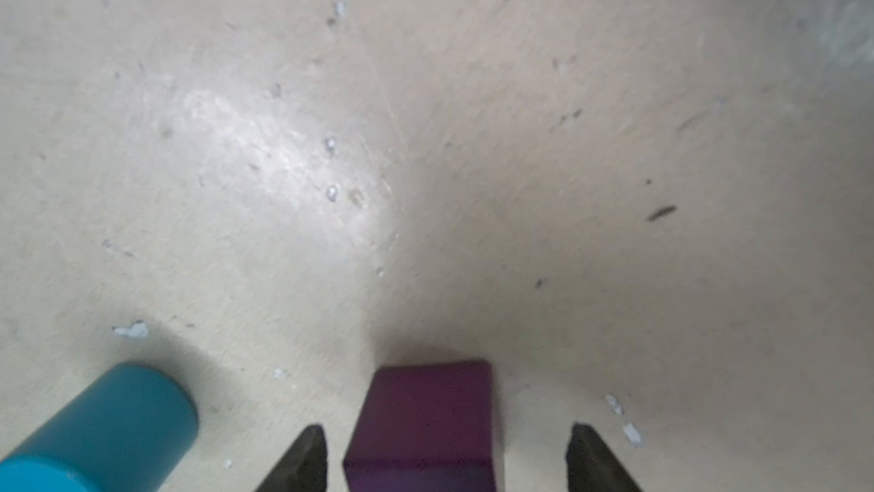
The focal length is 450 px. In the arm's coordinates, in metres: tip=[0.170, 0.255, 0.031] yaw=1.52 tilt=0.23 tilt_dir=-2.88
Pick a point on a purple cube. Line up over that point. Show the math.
Purple cube: at (422, 456)
Where the gripper would land: (451, 461)
Gap right in the picture ≈ -0.005 m
Gap up in the picture ≈ 0.007 m
Picture right, in the arm's axes = (cos(yaw), sin(yaw)) = (cos(1.52), sin(1.52)) = (0.051, 0.999)
Picture up, in the arm's axes = (-sin(yaw), cos(yaw)) = (-0.999, 0.051)
Move = gap right * picture right + gap up * picture up = -0.005 * (0.051, 0.999) + 0.007 * (-0.999, 0.051) = (-0.007, -0.005) m
Goal = tip + move = (0.170, 0.255) + (-0.007, -0.005) = (0.163, 0.250) m
Distance to move = sqrt((-0.007)^2 + (-0.005)^2) = 0.009 m
Lined up to begin with (within 0.02 m)? 0.009 < 0.02, so yes
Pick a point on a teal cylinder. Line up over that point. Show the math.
Teal cylinder: at (71, 486)
Where the gripper would land: (451, 461)
Gap right in the picture ≈ -0.080 m
Gap up in the picture ≈ -0.004 m
Picture right, in the arm's axes = (cos(yaw), sin(yaw)) = (cos(1.52), sin(1.52)) = (0.051, 0.999)
Picture up, in the arm's axes = (-sin(yaw), cos(yaw)) = (-0.999, 0.051)
Move = gap right * picture right + gap up * picture up = -0.080 * (0.051, 0.999) + (-0.004) * (-0.999, 0.051) = (0.000, -0.080) m
Goal = tip + move = (0.170, 0.255) + (0.000, -0.080) = (0.170, 0.175) m
Distance to move = sqrt(0.000^2 + (-0.080)^2) = 0.080 m
Lined up to begin with (within 0.02 m)? 0.080 >= 0.02, so no
